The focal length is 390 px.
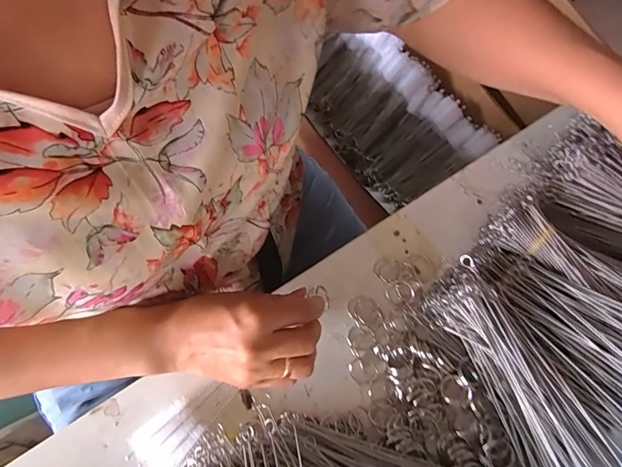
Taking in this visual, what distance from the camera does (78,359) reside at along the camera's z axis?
0.263 m

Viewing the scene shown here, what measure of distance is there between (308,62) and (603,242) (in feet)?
1.025

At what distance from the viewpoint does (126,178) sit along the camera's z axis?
20.1 cm

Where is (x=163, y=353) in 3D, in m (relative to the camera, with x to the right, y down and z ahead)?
(-0.108, 0.087, 0.275)

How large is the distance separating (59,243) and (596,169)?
43.5cm

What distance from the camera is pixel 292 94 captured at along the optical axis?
262 mm

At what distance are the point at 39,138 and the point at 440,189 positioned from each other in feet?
1.133

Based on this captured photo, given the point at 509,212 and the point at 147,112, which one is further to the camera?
the point at 509,212

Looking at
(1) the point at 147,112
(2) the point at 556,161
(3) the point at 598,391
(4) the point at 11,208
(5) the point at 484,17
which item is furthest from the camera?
(2) the point at 556,161

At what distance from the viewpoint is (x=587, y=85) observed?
0.312 metres

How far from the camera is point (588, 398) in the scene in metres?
0.291

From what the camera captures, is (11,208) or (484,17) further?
(484,17)

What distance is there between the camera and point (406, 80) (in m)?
0.817

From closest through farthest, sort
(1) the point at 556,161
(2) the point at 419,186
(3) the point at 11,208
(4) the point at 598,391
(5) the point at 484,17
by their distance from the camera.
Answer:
(3) the point at 11,208, (4) the point at 598,391, (5) the point at 484,17, (1) the point at 556,161, (2) the point at 419,186

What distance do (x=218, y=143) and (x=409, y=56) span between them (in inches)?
28.44

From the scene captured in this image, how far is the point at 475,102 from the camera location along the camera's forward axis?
0.788m

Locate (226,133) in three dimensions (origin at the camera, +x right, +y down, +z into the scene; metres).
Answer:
(-0.049, -0.057, 0.224)

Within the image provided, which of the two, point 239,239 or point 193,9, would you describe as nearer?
point 193,9

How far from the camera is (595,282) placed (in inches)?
12.88

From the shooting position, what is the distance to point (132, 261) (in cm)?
21.8

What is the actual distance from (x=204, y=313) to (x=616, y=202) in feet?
1.240

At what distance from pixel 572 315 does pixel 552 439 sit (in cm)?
9.7

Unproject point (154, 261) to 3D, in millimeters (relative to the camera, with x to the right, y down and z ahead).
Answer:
(-94, 17, 228)
